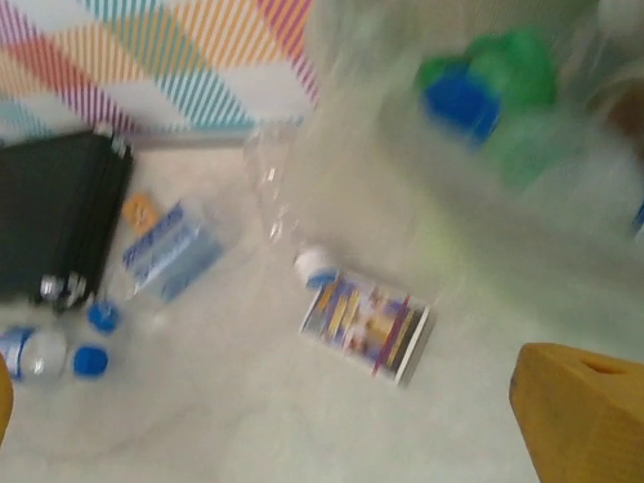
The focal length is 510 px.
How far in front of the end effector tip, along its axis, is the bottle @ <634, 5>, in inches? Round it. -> About 6 in, forward only.
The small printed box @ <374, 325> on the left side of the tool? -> no
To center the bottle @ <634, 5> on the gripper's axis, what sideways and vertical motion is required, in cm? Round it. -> It's 17 cm right and 5 cm up.
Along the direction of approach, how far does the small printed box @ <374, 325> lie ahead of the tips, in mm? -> Still 227 mm.
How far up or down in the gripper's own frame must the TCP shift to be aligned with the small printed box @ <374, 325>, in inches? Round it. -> Go 7 in down.
